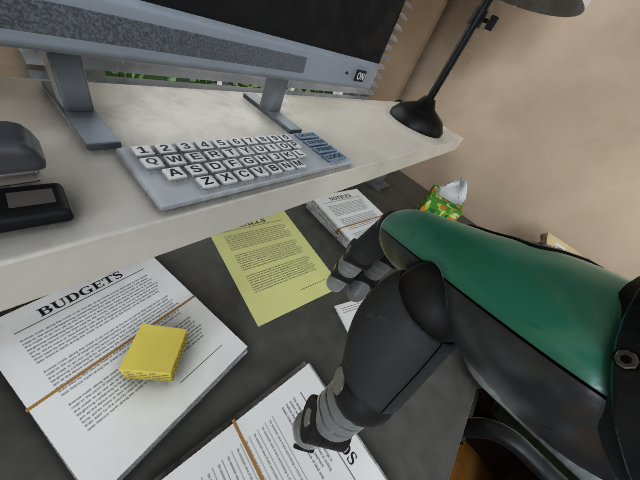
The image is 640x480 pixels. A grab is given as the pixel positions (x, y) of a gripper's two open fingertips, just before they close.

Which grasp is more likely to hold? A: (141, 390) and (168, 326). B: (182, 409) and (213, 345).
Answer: A

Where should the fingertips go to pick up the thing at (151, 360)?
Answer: [[129, 340], [196, 342]]

